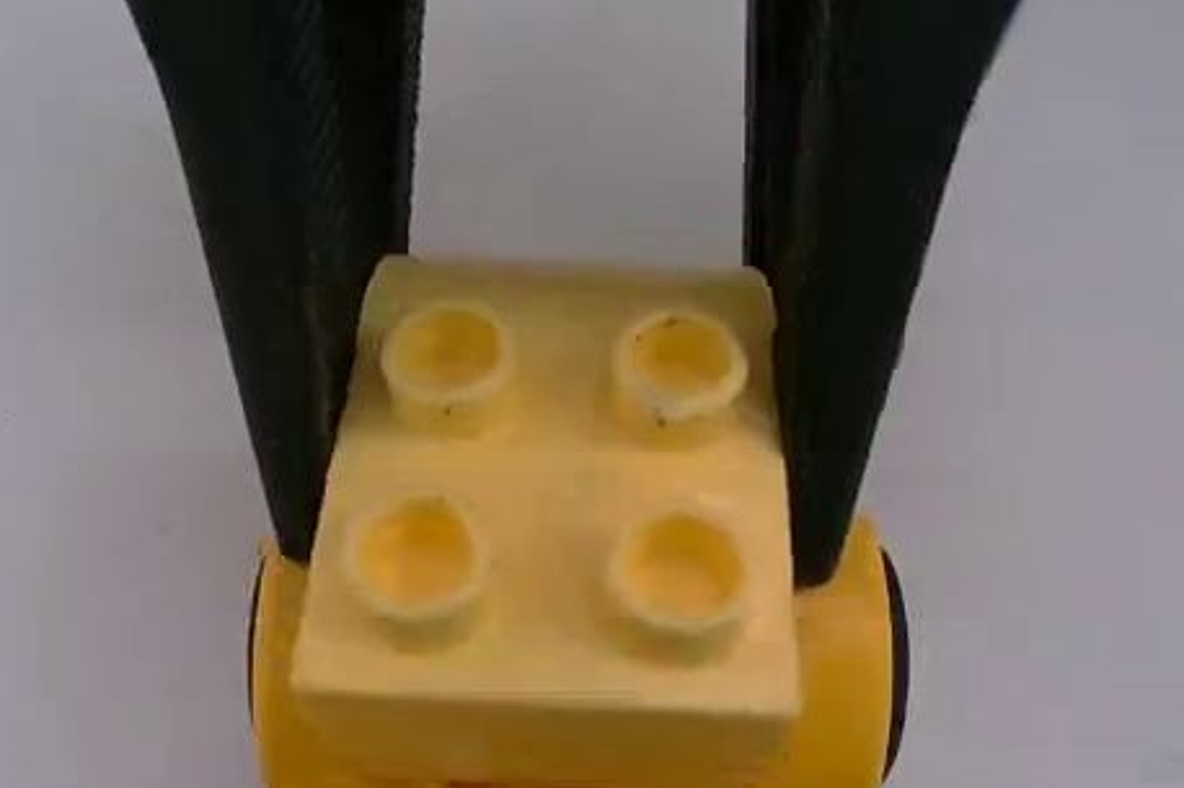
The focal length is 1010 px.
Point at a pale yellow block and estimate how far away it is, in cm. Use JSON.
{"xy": [471, 649], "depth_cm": 6.6}
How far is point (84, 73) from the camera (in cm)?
18.7
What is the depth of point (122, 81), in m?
0.186
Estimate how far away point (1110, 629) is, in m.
0.123
